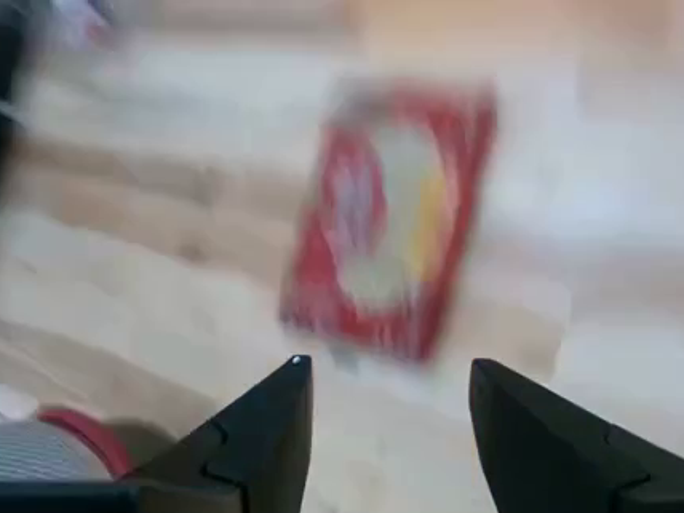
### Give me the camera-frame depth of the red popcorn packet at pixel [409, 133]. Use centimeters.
32.3 cm

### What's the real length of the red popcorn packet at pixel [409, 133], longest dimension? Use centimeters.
17.1 cm

